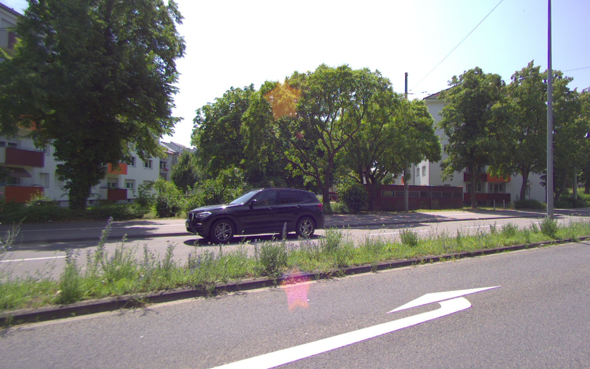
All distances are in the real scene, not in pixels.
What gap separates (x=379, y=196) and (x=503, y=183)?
86.4 feet

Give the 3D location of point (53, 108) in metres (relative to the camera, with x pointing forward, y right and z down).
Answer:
(15.81, -11.63, -3.52)

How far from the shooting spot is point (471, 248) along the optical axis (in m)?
7.63

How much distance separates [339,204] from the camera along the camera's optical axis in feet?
38.9

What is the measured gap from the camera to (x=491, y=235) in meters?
9.14

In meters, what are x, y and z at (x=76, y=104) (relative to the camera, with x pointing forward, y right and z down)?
(13.93, -9.28, -3.27)

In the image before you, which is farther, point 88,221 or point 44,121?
point 44,121

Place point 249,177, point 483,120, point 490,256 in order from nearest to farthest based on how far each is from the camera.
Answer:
1. point 490,256
2. point 249,177
3. point 483,120

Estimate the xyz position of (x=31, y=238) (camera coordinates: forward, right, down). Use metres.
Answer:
(9.77, -7.82, 1.54)

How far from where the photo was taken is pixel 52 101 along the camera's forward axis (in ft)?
42.8

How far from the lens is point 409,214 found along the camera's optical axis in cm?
2039

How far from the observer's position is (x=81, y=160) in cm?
1496

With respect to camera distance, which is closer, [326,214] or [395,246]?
[395,246]

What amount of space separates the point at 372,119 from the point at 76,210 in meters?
16.5

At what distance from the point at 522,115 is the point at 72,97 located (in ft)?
120

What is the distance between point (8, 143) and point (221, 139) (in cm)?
1610

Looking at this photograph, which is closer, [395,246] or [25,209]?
[395,246]

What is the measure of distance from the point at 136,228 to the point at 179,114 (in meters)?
6.91

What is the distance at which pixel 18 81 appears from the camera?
1202 cm

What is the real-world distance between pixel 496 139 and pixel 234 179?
24.5m

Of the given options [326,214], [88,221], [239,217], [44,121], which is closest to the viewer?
[239,217]

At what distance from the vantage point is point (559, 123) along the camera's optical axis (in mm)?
31239

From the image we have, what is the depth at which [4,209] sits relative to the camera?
1398 cm
